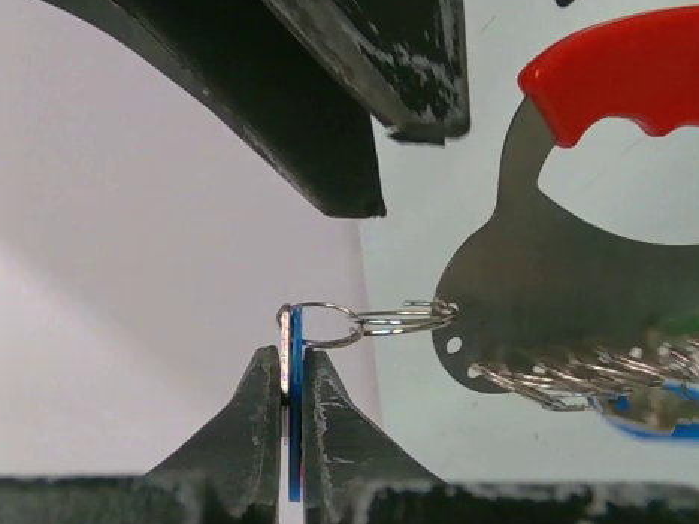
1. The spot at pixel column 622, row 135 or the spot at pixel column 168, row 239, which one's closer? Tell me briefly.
The spot at pixel column 622, row 135 is nearer the lens.
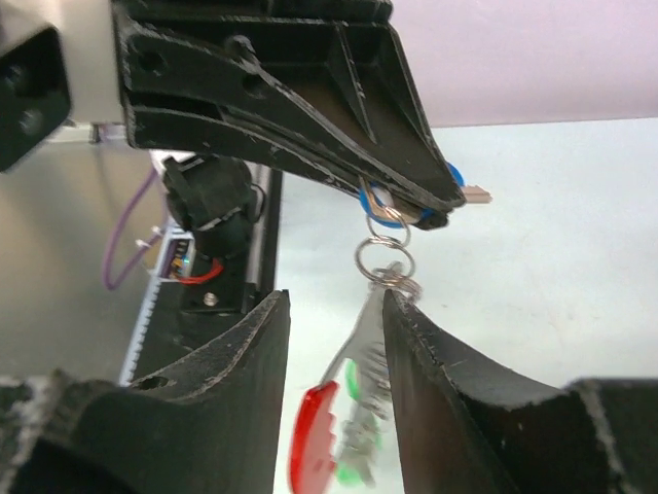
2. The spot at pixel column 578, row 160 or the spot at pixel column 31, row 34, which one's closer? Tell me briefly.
The spot at pixel column 31, row 34 is nearer the lens.
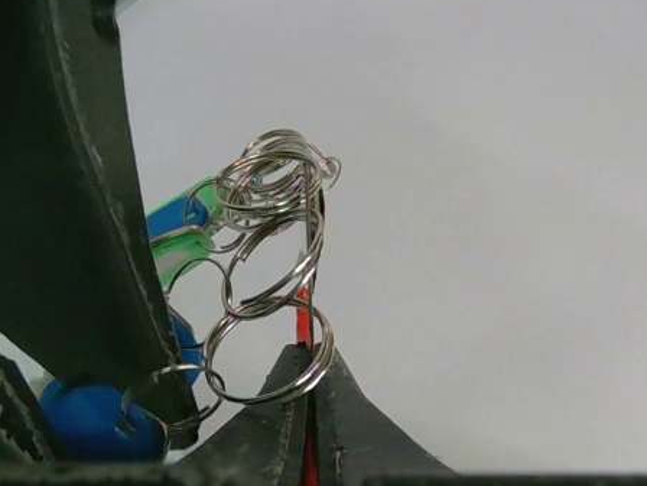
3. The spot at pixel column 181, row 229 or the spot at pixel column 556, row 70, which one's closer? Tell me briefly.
The spot at pixel column 181, row 229 is nearer the lens.
